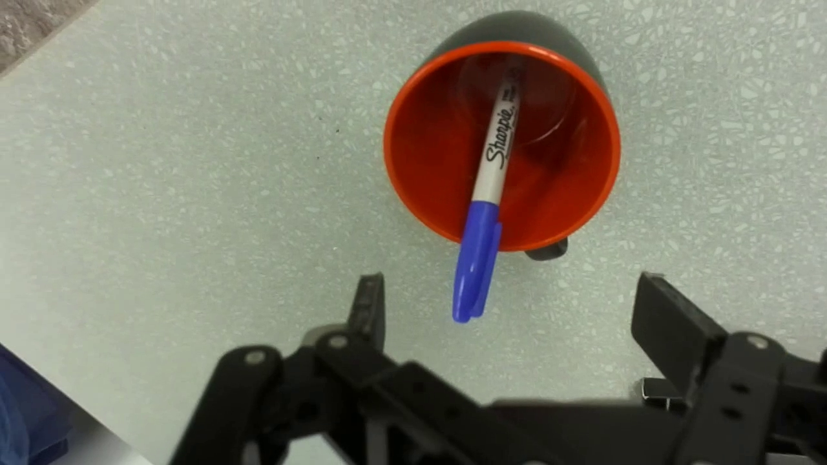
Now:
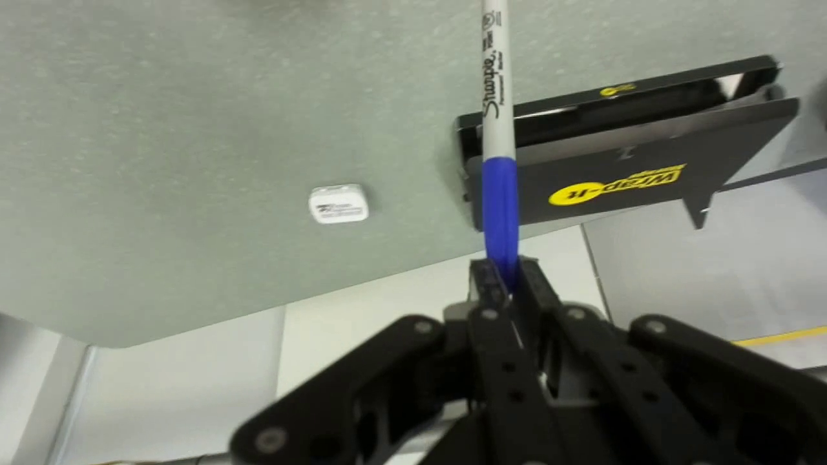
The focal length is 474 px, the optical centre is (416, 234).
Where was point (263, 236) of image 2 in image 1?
hidden
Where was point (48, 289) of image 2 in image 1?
[169, 432]
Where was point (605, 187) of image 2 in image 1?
out of view
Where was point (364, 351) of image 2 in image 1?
on the gripper
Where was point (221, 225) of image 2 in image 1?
hidden
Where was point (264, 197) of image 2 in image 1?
hidden
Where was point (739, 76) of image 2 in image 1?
out of view
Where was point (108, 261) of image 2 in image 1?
hidden
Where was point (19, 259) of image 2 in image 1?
[156, 401]
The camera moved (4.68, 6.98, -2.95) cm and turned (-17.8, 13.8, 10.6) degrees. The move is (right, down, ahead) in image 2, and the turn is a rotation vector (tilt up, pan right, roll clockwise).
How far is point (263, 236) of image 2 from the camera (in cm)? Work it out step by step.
In image 1: hidden, so can't triangulate
Depth by eye ≈ 56.2 cm
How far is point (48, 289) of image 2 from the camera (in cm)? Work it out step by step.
In image 1: (169, 432)
Lens distortion: small
With the camera's turn undone = (169, 432) rotated by (17.8, -13.8, -10.6) degrees = (68, 346)
Parallax in y = 346 − 289 = 57 px
Pixels from centre = 346 − 234 = 112 px
Depth = (focal length × move down − pixels from centre × move ahead) ÷ parallax = (474 × 6.98 − 112 × (-2.95)) ÷ 57 = (3308.52 − (-330.4)) ÷ 57 = 3638.92 ÷ 57 = 63.8 cm
